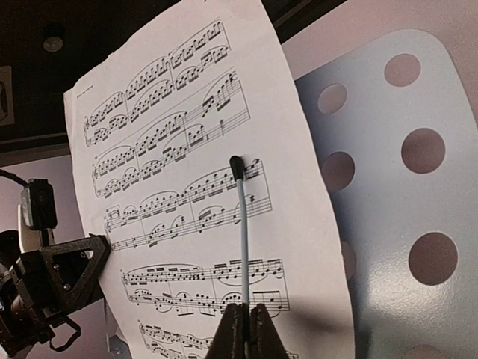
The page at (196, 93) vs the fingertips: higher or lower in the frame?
higher
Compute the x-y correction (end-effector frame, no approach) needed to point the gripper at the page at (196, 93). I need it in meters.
left 0.028 meters, then up 0.076 meters
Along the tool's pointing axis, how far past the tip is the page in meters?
0.080 meters
